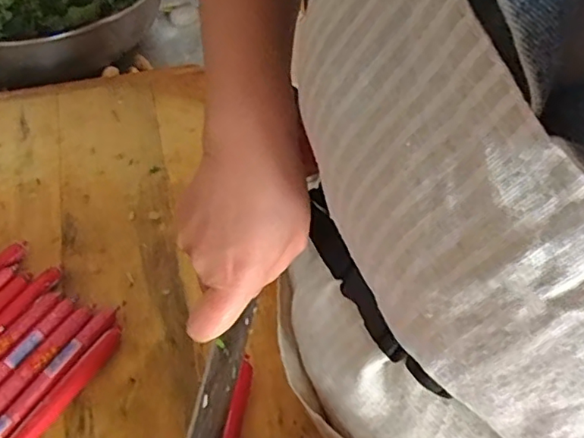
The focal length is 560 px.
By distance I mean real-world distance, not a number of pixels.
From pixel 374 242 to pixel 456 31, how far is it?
3.38 inches

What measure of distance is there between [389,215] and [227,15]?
0.214 metres

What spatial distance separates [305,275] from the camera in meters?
0.396

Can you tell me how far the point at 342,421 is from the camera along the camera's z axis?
0.392 meters

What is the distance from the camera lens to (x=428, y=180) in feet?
0.637

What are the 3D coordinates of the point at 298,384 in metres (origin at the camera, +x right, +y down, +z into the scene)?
(0.003, 0.121, 0.417)

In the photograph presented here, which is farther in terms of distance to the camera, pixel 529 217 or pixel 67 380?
pixel 67 380

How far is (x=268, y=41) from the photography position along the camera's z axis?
14.34 inches

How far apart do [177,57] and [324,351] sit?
4.447ft

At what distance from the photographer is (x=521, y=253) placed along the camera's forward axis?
0.172 m

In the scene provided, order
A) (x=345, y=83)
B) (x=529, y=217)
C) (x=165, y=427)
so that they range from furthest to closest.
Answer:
1. (x=165, y=427)
2. (x=345, y=83)
3. (x=529, y=217)

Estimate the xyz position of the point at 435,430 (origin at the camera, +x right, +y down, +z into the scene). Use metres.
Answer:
(0.078, 0.119, 0.331)

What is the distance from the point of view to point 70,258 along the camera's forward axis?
50.6 cm

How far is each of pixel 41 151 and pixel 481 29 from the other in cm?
55.3

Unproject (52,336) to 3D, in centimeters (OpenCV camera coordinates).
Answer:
(-19.9, 9.8, 43.9)

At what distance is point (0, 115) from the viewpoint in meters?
0.621

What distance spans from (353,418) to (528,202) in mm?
247

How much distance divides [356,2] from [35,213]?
443mm

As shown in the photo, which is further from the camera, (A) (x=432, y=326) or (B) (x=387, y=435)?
(B) (x=387, y=435)

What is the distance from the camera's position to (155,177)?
0.583m

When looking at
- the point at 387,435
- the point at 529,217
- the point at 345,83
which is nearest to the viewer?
the point at 529,217

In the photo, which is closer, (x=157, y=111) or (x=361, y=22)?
(x=361, y=22)

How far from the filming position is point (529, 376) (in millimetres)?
185
